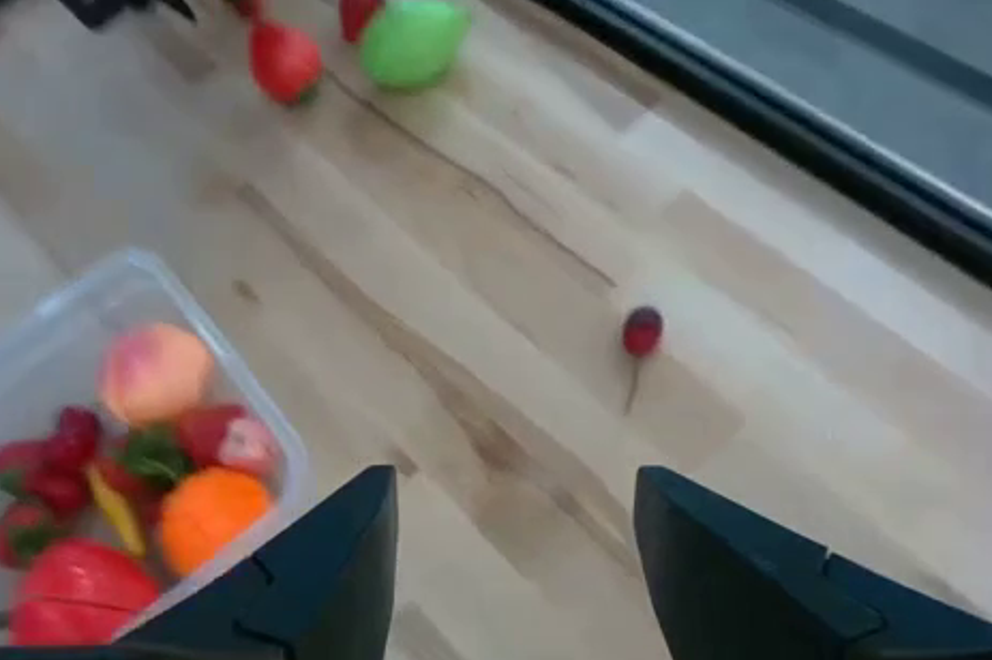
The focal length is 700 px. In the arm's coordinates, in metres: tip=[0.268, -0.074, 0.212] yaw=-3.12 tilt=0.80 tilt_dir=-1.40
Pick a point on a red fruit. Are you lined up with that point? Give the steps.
Red fruit: pixel (288, 65)
Going straight down, the gripper lands at: (568, 629)
Offset right in the image ≈ -0.154 m
Offset up in the image ≈ 0.327 m
Image right, in the arm's axes = (cos(yaw), sin(yaw)) = (cos(-3.12), sin(-3.12)) = (-1.000, -0.022)
Image up, in the arm's axes = (-sin(yaw), cos(yaw)) = (0.022, -1.000)
Move = offset right × image right + offset up × image up = -0.154 × (-1.000, -0.022) + 0.327 × (0.022, -1.000) = (0.161, -0.324) m
Goal = tip + move = (0.268, -0.074) + (0.161, -0.324) = (0.429, -0.398) m
Distance to move = √(0.161² + (-0.324)²) = 0.362 m
Lined up (within 0.02 m)? 0.362 ≥ 0.02, so no
